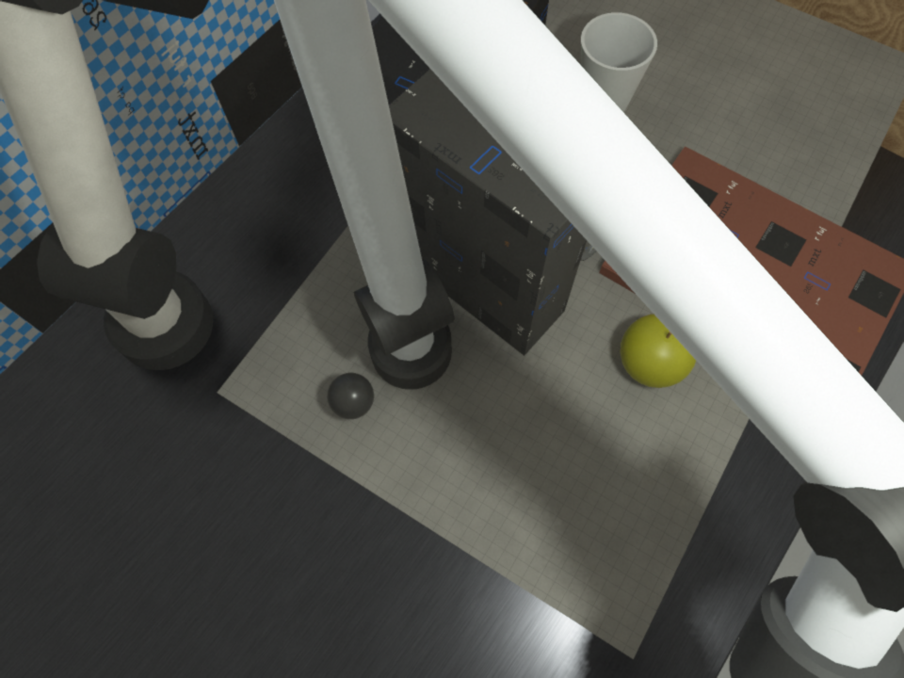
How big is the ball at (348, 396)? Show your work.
Actual span ≈ 3.8 cm
Edges: (327, 396), (373, 396)
Apparent span = 373 - 327 = 46 px
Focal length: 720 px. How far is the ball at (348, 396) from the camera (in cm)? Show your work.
Depth = focal length × actual span / apparent span = 720 × 3.8 / 46 = 59.5 cm
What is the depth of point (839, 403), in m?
0.27
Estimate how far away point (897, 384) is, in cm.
136.4
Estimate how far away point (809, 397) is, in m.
0.27
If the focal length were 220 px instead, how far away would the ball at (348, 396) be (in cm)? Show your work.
Depth = focal length × actual span / apparent span = 220 × 3.8 / 46 = 18.2 cm
